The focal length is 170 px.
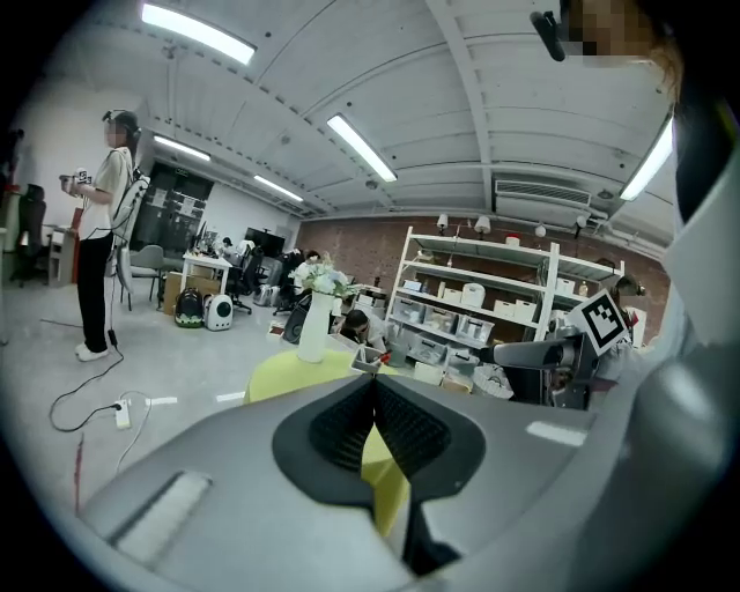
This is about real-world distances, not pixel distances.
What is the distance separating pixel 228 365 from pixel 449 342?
2395 millimetres

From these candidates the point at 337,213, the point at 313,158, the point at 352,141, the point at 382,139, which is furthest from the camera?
the point at 337,213

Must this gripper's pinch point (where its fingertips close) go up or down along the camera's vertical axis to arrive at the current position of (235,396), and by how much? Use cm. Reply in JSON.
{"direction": "down", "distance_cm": 63.5}

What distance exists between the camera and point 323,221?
15.599ft

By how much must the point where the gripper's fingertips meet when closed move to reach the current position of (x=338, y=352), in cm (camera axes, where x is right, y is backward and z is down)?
(-14.7, -57.1, 18.1)

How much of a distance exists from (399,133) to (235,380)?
3014 millimetres

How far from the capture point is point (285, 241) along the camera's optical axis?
16.295 feet

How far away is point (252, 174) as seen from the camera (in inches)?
113.24

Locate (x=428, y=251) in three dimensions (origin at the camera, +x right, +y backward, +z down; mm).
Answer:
(891, -2680, -685)

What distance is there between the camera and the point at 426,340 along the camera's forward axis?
6.973 feet

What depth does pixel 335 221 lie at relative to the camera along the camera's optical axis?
4.468 m

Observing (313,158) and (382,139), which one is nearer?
(382,139)

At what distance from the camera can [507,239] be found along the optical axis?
73.34 inches

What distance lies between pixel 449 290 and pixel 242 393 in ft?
7.675

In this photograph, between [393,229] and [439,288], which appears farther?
[393,229]

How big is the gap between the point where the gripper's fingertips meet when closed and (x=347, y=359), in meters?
0.580

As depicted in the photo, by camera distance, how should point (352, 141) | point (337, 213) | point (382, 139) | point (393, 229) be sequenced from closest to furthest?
point (352, 141) < point (382, 139) < point (393, 229) < point (337, 213)

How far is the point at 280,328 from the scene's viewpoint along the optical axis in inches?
83.67

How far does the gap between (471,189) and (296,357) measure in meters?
3.158

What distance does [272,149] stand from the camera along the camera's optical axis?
229.4 centimetres

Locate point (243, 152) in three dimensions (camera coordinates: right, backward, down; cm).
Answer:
(-246.8, -232.3, -272.4)

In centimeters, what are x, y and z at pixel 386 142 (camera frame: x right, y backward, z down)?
(18.7, -187.7, -200.1)

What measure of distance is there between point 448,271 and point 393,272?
1.323 metres

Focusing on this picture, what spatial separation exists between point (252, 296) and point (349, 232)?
2.643m

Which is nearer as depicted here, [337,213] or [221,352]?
[221,352]

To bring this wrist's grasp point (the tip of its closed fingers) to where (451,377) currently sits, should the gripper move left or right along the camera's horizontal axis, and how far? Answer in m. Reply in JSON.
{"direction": "right", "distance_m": 0.953}

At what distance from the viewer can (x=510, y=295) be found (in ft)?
6.992
